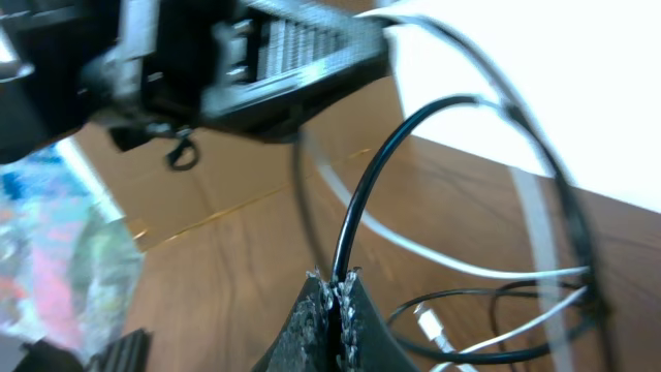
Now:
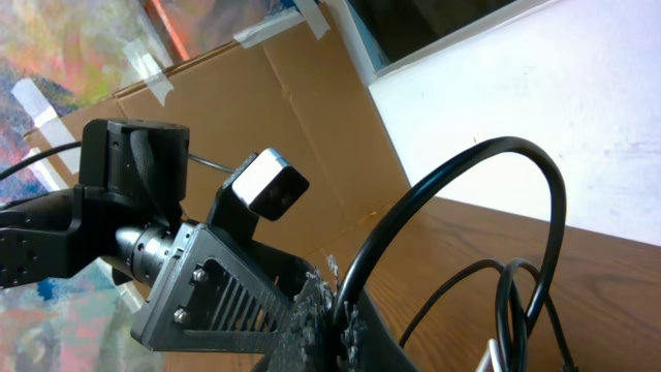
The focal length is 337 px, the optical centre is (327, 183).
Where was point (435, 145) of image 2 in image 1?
[444, 85]
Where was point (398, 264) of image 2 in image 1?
[388, 202]
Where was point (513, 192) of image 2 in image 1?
[518, 144]
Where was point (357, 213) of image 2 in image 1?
[350, 148]
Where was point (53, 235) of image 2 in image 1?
moved
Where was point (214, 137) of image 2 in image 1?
hidden
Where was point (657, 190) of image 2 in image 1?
out of view
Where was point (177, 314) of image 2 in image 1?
moved
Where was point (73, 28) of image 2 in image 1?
out of view
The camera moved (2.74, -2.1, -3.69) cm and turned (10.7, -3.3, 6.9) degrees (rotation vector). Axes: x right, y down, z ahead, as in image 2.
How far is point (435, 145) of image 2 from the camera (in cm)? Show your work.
Same point in image 1: (444, 85)
Lens distortion: small
Without the rotation = (444, 85) rotated by (-10.7, 3.3, -6.9) degrees = (452, 135)
Disparity in x = 452 - 435 = 17 px
Pixels from centre = 452 - 327 = 125 px
Depth = (focal length × move right - pixels from centre × move ahead) / disparity = (337 × 2.74 - 125 × (-3.69)) / 17 = (923.38 - (-461.25)) / 17 = 1384.63 / 17 = 81.4 cm
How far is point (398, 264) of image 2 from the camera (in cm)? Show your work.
Same point in image 1: (388, 202)
Lens distortion: small
Without the rotation = (388, 202) rotated by (-10.7, 3.3, -6.9) degrees = (416, 258)
Disparity in x = 416 - 398 = 18 px
Pixels from centre = 416 - 327 = 89 px
Depth = (focal length × move right - pixels from centre × move ahead) / disparity = (337 × 2.74 - 89 × (-3.69)) / 18 = (923.38 - (-328.41)) / 18 = 1251.79 / 18 = 69.5 cm
